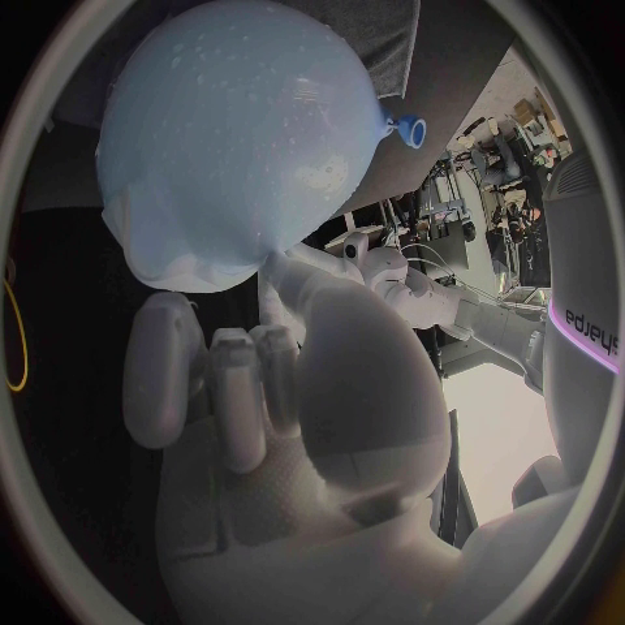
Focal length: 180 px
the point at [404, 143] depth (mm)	268
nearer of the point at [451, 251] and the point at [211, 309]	point at [211, 309]
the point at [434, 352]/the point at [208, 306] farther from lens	point at [208, 306]
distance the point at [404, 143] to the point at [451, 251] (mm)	1275
